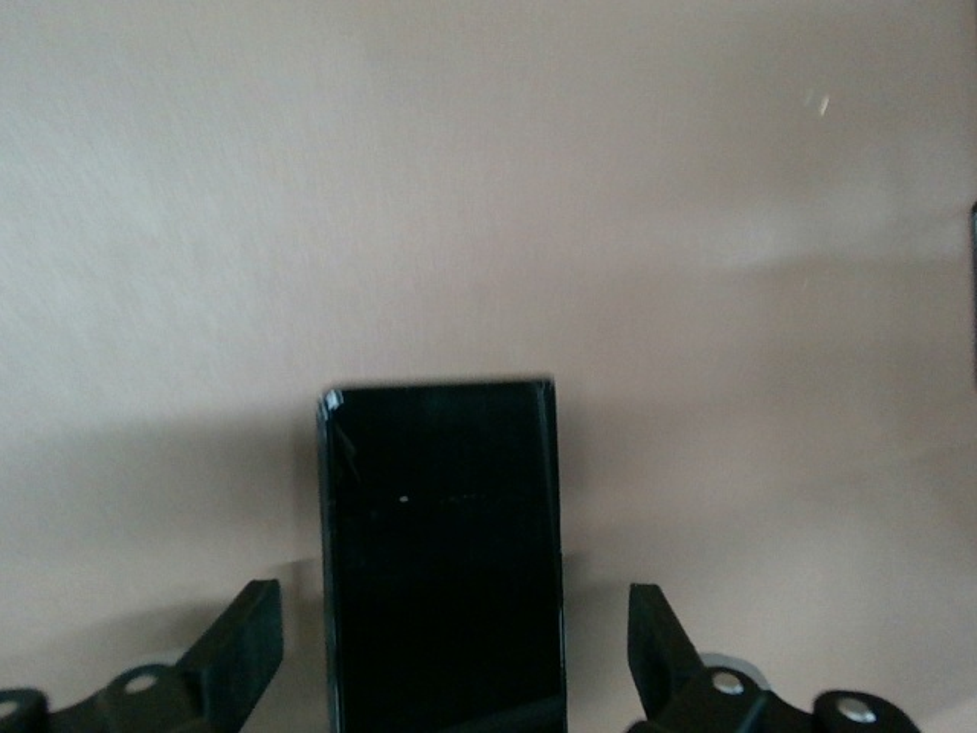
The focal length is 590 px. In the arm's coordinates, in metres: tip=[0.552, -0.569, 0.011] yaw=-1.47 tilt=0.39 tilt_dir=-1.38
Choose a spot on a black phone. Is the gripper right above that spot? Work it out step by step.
Black phone: at (444, 552)
Going straight down, the gripper lands at: (456, 596)
Gap right in the image ≈ -0.003 m
Gap up in the image ≈ 0.015 m
Image right, in the arm's axes = (cos(yaw), sin(yaw)) = (cos(-1.47), sin(-1.47)) = (0.101, -0.995)
Image up, in the arm's axes = (-sin(yaw), cos(yaw)) = (0.995, 0.101)
Move = gap right × image right + gap up × image up = -0.003 × (0.101, -0.995) + 0.015 × (0.995, 0.101) = (0.015, 0.005) m
Target = tip + move = (0.552, -0.569) + (0.015, 0.005) = (0.567, -0.564) m
Distance to move = √(0.015² + 0.005²) = 0.016 m
Lined up (within 0.02 m)? 0.016 < 0.02, so yes
